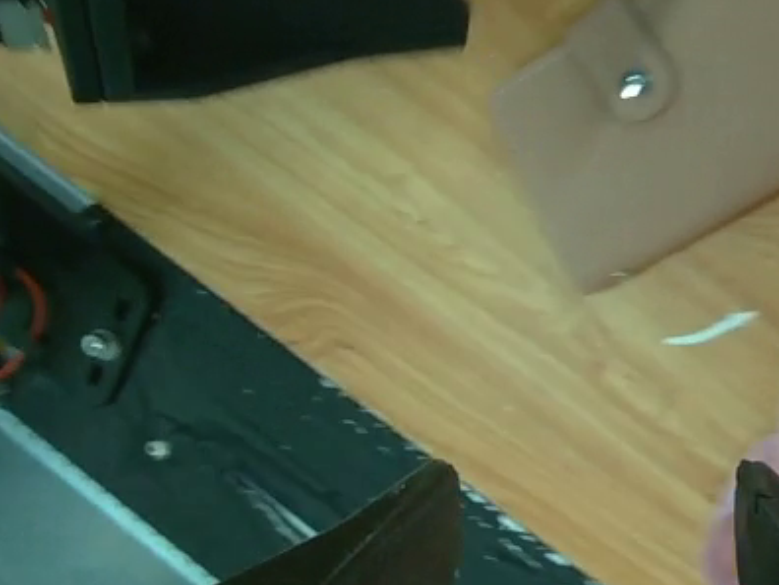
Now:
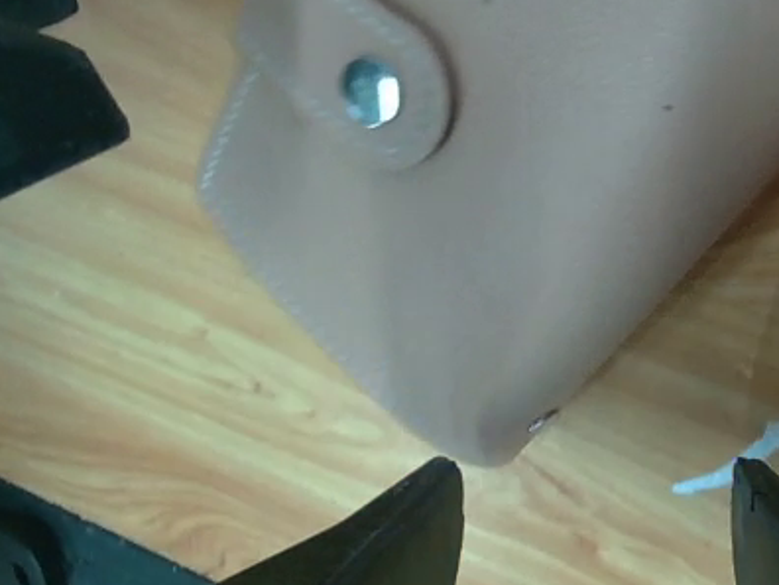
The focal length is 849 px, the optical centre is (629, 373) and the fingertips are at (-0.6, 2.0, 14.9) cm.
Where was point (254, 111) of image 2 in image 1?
[557, 70]
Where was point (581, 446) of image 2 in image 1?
[622, 303]
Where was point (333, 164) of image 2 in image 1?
[597, 109]
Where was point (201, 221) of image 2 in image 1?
[447, 116]
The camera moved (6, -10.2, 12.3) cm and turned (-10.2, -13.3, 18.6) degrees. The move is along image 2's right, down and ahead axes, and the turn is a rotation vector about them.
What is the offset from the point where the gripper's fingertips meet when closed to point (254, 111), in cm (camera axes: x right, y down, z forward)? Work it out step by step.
In image 1: (557, 70)
Lens distortion: small
Corrected for the turn = (557, 70) rotated by (10.2, 13.3, -18.6) degrees = (628, -99)
Shift in x = 628 − 254 = 374 px
Pixels from centre = 628 − 629 = -1 px
Depth = (focal length × move right − pixels from centre × move ahead) / shift = (849 × 6 − (-1) × 12.3) / 374 = (5094 − (-12.3)) / 374 = 5106.3 / 374 = 13.7 cm
Right of the camera = (x − centre x) × depth / focal length = (254 − 629) × 13.7 / 849 = -6.1 cm
Down from the camera = (y − centre y) × depth / focal length = (111 − 373) × 13.7 / 849 = -4.2 cm
Offset = (right, down, depth) − fingertips = (-6.1, -4.2, 13.7) − (-0.6, 2.0, 14.9) = (-5.5, -6.2, -1.2) cm
Between the fingers? no
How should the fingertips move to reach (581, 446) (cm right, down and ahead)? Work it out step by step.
In image 1: (622, 303)
Lens distortion: small
Corrected for the turn = (622, 303) rotated by (10.2, 13.3, -18.6) degrees = (773, 119)
Shift in y = 119 − 446 = -327 px
Pixels from centre = 119 − 373 = -254 px
Depth = (focal length × move down − pixels from centre × move ahead) / shift = (849 × (-10.2) − (-254) × 12.3) / (-327) = (-8659.8 − (-3124.2)) / (-327) = -5535.6 / (-327) = 16.9 cm
Right of the camera = (x − centre x) × depth / focal length = (581 − 629) × 16.9 / 849 = -1.0 cm
Down from the camera = (y − centre y) × depth / focal length = (446 − 373) × 16.9 / 849 = 1.5 cm
Offset = (right, down, depth) − fingertips = (-1.0, 1.5, 16.9) − (-0.6, 2.0, 14.9) = (-0.4, -0.5, 2.0) cm
Between the fingers? no
